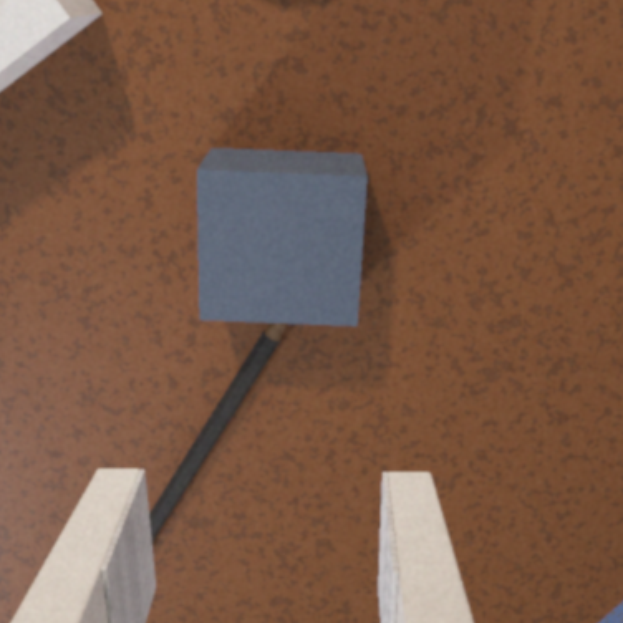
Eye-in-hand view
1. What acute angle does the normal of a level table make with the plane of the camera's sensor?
around 65 degrees
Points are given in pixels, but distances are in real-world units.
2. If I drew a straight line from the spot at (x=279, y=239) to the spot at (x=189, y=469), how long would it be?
around 114 mm
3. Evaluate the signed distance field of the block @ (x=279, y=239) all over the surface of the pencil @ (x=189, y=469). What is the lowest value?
around 5 mm
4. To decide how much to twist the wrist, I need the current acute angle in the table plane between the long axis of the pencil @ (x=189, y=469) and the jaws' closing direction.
around 60 degrees
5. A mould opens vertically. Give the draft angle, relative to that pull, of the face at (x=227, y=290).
around 90 degrees
